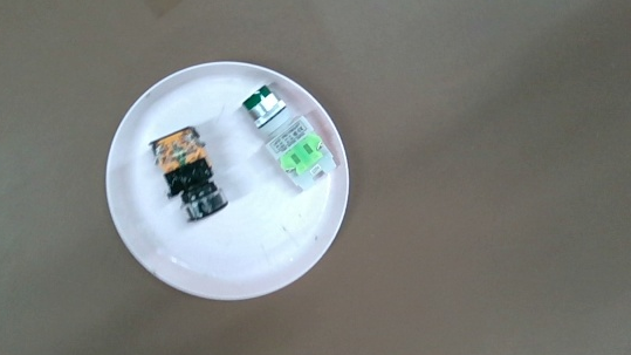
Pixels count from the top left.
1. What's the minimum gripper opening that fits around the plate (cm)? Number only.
18.5
